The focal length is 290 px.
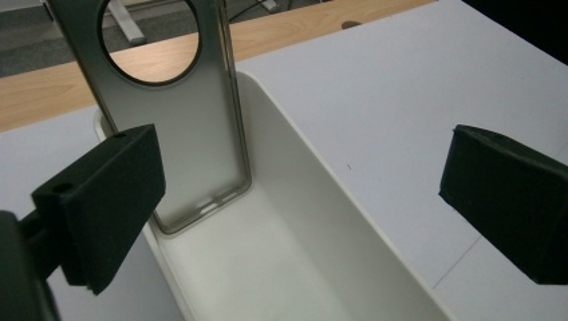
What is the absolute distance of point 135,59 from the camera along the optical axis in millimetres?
346

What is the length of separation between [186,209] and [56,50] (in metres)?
1.40

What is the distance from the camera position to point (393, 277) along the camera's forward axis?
14.5cm

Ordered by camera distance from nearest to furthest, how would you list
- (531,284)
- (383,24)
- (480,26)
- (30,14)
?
(531,284) < (383,24) < (480,26) < (30,14)

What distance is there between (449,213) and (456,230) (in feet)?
0.06

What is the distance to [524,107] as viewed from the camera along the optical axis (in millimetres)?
387

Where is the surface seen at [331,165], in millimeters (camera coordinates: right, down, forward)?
(45, 4, 278)

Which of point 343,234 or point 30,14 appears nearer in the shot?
point 343,234

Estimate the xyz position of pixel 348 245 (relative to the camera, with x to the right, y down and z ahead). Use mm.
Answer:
(38, 49, 168)

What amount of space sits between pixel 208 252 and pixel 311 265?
7.6 cm

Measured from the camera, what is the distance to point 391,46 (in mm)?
419

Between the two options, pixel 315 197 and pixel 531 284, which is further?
pixel 531 284

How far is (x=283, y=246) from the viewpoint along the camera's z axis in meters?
0.22

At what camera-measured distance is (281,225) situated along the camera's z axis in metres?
0.23

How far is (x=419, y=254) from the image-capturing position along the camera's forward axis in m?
0.24

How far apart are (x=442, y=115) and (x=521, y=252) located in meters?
0.32

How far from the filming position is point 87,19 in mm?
128
